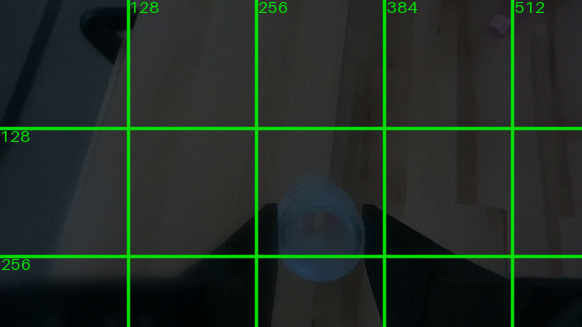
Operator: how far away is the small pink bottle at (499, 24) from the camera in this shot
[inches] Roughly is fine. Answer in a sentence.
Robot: Its depth is about 12in.
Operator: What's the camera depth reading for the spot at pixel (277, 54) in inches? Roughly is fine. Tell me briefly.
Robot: Somewhere near 10in.
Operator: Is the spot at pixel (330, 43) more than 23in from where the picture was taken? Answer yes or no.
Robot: No
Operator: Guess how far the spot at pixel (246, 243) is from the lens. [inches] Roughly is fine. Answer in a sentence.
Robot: It's 3in away.
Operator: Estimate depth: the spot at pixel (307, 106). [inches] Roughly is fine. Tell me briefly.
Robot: About 10in.
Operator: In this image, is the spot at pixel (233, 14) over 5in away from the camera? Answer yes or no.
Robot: Yes
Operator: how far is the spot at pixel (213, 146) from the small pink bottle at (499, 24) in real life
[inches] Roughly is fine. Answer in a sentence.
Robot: I'd say 12in.
